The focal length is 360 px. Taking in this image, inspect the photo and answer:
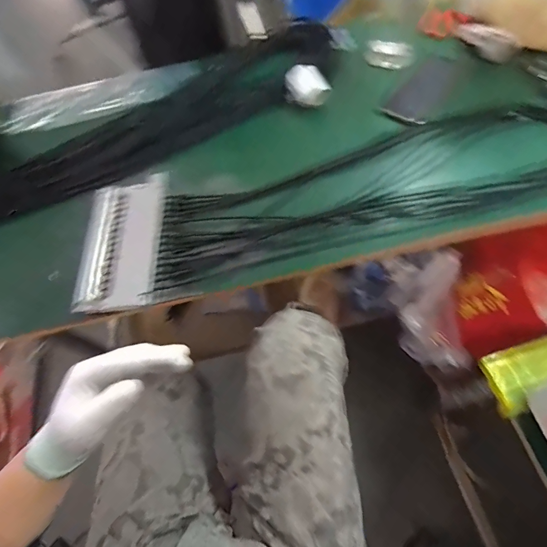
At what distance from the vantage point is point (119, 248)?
0.514 metres

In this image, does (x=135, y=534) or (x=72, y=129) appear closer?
(x=135, y=534)

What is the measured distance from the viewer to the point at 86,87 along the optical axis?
2.295 ft

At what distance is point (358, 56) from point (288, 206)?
0.333m

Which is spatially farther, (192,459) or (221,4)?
(221,4)

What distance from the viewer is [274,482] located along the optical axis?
0.421 meters

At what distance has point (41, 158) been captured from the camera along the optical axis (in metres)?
0.591

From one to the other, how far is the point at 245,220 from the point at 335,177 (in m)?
0.154

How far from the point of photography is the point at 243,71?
61.0cm

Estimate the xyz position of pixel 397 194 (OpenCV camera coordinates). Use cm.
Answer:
(18.2, -11.6, 52.0)

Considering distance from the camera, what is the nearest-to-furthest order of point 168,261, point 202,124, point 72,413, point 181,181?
point 72,413
point 168,261
point 181,181
point 202,124

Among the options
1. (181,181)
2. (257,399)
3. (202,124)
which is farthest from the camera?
(202,124)

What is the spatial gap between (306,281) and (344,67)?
0.452 meters

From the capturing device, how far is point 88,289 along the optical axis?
0.482 m

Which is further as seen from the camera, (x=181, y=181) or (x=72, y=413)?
(x=181, y=181)

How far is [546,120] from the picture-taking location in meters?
0.530

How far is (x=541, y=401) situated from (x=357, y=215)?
1.286ft

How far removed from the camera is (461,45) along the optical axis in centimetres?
62.1

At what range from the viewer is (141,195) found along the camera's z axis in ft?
1.778

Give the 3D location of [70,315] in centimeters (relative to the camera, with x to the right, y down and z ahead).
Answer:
(-27.2, 5.7, 47.5)

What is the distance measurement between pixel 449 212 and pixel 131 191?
471 mm

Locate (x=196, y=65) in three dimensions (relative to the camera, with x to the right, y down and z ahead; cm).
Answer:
(-14.9, -40.2, 68.5)

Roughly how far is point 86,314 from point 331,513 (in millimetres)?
392
